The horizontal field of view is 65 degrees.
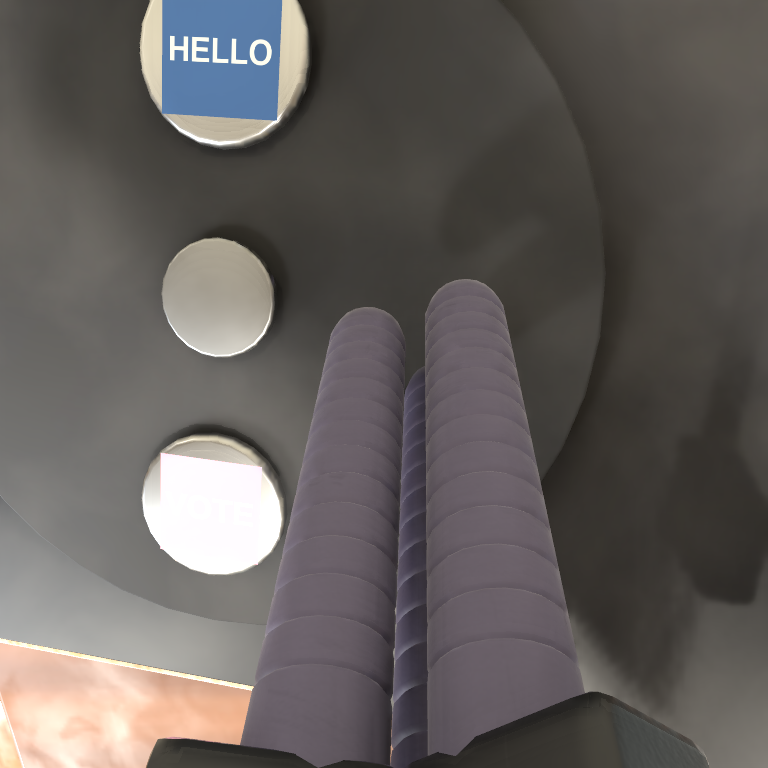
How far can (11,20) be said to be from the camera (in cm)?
15.6

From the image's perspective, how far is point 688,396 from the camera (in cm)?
16.0

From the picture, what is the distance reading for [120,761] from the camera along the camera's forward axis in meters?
0.316

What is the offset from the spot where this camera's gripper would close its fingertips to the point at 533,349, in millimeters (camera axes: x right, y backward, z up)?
(29, -13, -3)

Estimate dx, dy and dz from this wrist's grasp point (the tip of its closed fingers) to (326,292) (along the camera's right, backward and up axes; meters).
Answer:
(-0.025, -0.018, 0.013)

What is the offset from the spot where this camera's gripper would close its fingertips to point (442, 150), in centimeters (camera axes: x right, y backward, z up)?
(0.5, -0.7, 4.6)

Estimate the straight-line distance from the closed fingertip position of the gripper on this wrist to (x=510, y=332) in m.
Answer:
0.027

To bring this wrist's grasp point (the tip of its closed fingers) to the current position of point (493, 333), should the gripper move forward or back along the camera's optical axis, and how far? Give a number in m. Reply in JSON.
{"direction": "back", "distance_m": 0.031}

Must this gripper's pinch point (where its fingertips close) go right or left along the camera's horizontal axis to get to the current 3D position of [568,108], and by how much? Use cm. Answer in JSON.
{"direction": "right", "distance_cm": 3.4}

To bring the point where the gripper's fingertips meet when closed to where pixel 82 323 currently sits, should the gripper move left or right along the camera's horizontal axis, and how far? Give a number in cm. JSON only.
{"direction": "left", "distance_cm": 9.6}

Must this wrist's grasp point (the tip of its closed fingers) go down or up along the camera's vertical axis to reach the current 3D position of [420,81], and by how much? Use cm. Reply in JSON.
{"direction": "up", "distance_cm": 6.1}

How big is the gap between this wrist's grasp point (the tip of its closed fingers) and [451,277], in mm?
22

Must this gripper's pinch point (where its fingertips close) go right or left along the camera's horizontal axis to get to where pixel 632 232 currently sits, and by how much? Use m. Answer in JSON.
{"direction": "right", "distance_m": 0.054}

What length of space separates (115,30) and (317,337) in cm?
9.3

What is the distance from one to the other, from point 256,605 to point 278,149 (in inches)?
5.16

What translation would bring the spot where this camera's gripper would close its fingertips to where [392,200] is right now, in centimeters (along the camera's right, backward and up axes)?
(-0.7, -1.1, 3.5)

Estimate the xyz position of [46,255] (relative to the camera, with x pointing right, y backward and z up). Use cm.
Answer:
(-9.5, -16.8, 3.6)

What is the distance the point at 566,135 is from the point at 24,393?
16.7 cm

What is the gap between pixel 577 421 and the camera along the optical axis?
0.166 meters

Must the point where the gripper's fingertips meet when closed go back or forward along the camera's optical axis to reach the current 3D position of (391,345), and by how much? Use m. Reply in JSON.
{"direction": "back", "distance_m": 0.019}
